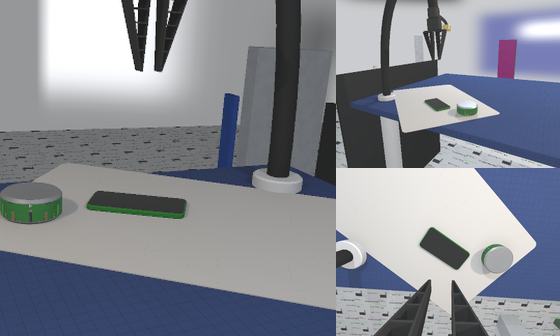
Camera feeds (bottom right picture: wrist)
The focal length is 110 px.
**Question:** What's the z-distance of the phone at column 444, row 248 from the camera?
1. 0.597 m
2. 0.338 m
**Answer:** 2.

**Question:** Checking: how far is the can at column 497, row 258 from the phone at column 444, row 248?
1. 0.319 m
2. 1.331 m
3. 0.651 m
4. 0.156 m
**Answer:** 4.

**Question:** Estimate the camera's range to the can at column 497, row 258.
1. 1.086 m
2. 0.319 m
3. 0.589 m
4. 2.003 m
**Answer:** 2.

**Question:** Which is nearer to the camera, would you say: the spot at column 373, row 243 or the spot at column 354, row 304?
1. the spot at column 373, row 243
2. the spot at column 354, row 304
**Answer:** 1.

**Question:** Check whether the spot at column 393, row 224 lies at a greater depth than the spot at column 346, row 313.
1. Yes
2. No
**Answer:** 2.

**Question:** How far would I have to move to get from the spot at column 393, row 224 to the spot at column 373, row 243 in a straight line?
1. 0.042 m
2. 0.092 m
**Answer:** 2.

